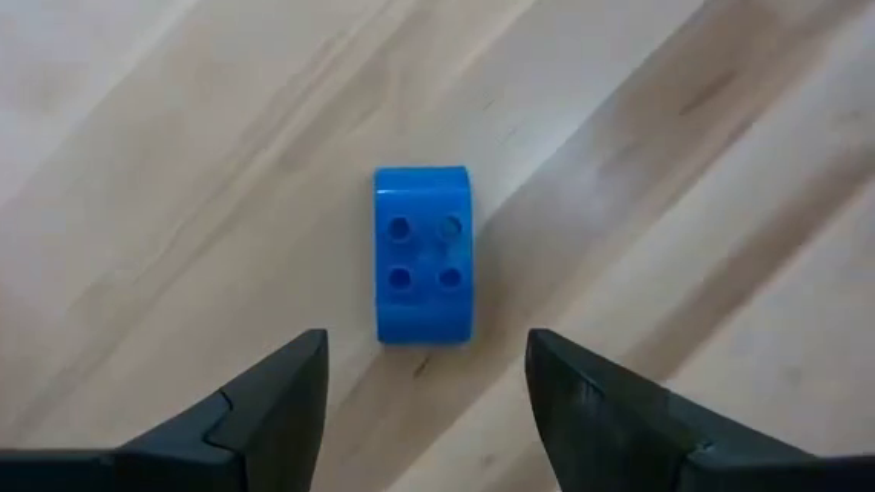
How far ahead of the fingertips is the rounded blue block, measured along the gripper's pointing direction? Give it in centimetres. No need to be exact. Just the number.

6

